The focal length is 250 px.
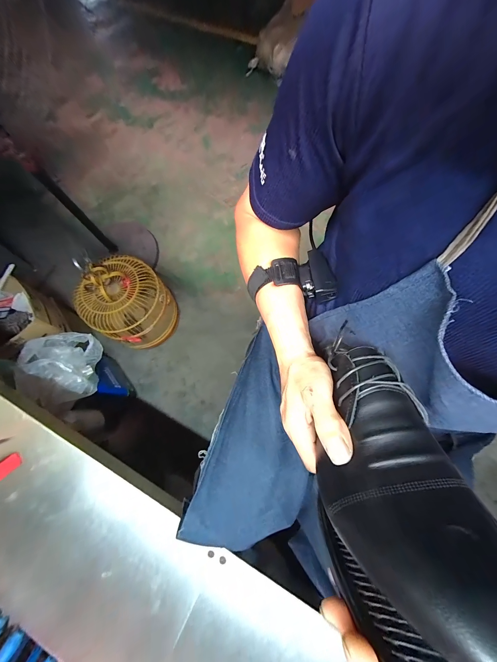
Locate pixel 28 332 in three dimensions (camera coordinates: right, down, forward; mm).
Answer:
(-755, 6, 874)

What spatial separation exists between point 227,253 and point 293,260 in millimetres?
1177

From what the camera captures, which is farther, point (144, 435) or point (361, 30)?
point (144, 435)

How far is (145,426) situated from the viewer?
1082mm

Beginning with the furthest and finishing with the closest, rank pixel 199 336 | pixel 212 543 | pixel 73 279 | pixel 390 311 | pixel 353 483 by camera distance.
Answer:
pixel 73 279
pixel 199 336
pixel 212 543
pixel 390 311
pixel 353 483

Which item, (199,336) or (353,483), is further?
(199,336)

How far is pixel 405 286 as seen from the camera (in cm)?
20.1

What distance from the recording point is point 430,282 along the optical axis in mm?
184

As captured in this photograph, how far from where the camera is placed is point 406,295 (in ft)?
0.673

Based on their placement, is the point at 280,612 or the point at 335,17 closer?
the point at 335,17

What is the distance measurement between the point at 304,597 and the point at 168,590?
0.207 meters

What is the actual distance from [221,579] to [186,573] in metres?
0.056

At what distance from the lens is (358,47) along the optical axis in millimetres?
138

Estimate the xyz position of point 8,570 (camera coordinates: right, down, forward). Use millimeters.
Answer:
(-363, 363, 385)

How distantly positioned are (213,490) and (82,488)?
9.20 inches

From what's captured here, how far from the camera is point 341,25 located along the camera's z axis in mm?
141

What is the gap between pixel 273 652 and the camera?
1.193 ft

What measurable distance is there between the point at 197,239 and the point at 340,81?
1562mm

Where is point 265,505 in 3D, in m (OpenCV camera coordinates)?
(0.024, 0.253, 0.369)

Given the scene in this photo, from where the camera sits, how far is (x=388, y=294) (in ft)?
0.713

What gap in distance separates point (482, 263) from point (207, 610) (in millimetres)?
550

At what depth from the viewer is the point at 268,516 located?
37.3 centimetres

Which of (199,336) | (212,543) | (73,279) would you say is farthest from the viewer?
(73,279)
